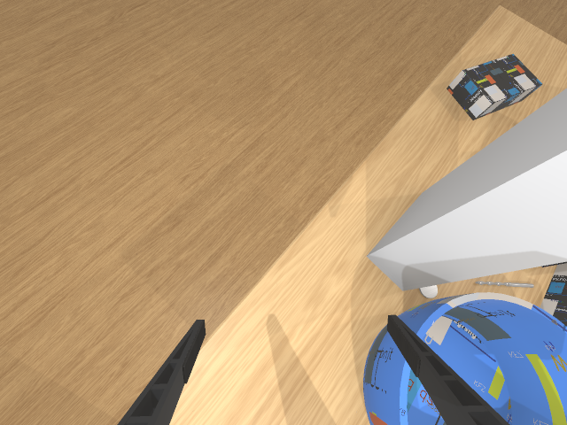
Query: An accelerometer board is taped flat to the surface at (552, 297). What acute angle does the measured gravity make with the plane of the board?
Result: 19°
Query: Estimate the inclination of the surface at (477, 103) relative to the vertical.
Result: 0°
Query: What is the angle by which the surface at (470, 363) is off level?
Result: 0°
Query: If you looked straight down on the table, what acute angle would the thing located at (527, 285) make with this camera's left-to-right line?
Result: 2°
